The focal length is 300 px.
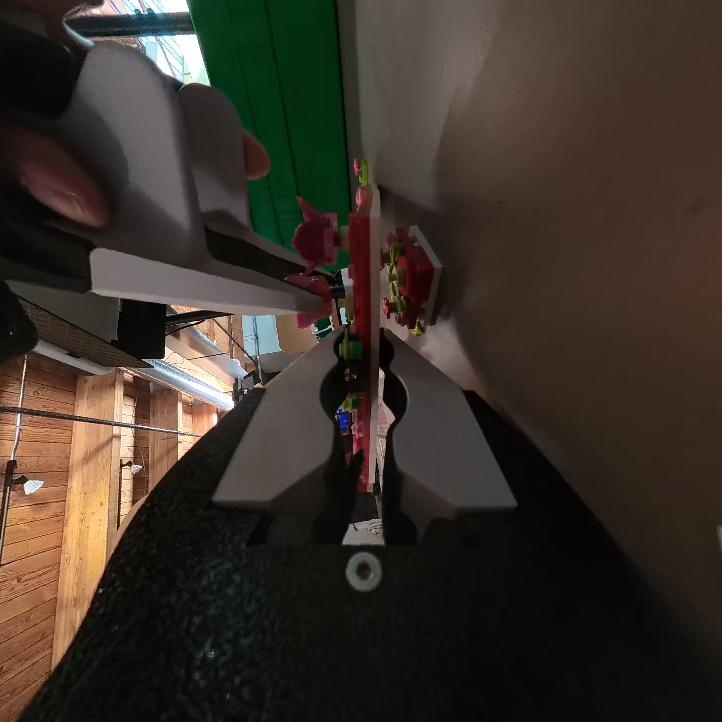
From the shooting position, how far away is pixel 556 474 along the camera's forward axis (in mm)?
70

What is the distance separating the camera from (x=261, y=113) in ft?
0.816

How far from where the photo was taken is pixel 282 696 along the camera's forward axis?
0.038m

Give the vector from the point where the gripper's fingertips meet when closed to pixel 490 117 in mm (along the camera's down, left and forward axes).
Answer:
(-45, -31, -78)

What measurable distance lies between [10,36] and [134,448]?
4.815 m

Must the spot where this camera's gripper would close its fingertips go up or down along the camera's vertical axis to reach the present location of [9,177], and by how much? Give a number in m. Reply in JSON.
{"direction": "up", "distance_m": 0.028}

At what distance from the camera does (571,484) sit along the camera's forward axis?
6.7cm

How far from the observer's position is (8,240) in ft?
0.250

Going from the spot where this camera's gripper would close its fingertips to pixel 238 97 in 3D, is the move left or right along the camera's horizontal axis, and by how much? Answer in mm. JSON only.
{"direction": "left", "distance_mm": 97}

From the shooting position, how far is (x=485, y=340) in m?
0.094

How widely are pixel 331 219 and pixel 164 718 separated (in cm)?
10.8

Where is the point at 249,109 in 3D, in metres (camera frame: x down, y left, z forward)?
(-0.204, 0.091, 0.245)

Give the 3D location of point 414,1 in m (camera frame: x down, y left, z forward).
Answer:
(-0.123, -0.018, 0.104)

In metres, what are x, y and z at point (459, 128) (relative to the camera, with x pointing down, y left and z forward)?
(-0.068, -0.029, 0.089)

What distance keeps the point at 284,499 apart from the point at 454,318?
3.29 inches

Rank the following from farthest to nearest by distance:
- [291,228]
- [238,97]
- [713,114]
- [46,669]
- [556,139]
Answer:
[46,669]
[291,228]
[238,97]
[556,139]
[713,114]

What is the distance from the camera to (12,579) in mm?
2283

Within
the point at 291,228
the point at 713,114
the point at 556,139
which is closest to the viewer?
the point at 713,114

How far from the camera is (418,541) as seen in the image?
0.080 metres

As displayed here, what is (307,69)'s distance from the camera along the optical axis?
0.793ft

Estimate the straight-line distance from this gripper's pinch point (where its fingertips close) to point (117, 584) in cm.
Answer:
12.1

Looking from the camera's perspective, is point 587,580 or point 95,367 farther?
point 95,367

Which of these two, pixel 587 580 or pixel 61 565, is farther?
pixel 61 565

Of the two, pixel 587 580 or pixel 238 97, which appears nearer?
pixel 587 580

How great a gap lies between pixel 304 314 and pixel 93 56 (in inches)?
3.15

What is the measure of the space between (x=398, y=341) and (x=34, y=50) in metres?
0.122

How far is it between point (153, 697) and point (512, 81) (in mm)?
121
